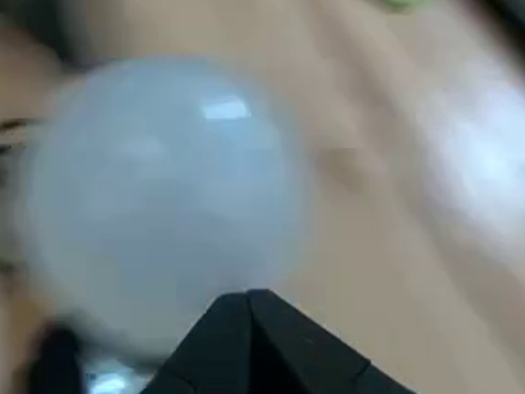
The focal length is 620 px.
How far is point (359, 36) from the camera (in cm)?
38.7
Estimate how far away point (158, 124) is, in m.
0.129
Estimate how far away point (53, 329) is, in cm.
24.1
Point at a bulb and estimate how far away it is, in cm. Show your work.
Position in the image: (160, 199)
Endpoints: (38, 277), (275, 112)
Span in the image = √((275 - 38)² + (277 - 112)²) = 289 px
Physical span ≈ 6.2 cm
Depth = focal length · physical span / span in the image = 620 · 6.2 / 289 = 13.3 cm
